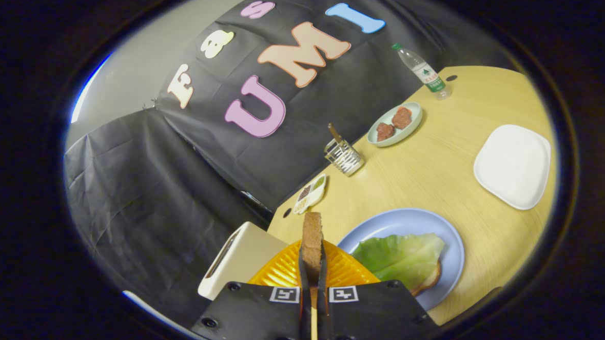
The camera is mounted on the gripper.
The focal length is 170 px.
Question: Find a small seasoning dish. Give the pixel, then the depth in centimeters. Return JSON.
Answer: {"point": [310, 193], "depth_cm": 60.8}

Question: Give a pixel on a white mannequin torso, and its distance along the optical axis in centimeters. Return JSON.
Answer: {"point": null, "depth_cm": null}

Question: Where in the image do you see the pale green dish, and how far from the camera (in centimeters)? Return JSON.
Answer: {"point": [395, 124], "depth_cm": 44.4}

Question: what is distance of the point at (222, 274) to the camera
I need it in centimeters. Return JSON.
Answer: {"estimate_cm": 17.4}

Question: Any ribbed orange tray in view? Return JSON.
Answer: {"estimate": true}

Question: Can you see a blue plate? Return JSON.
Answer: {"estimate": true}

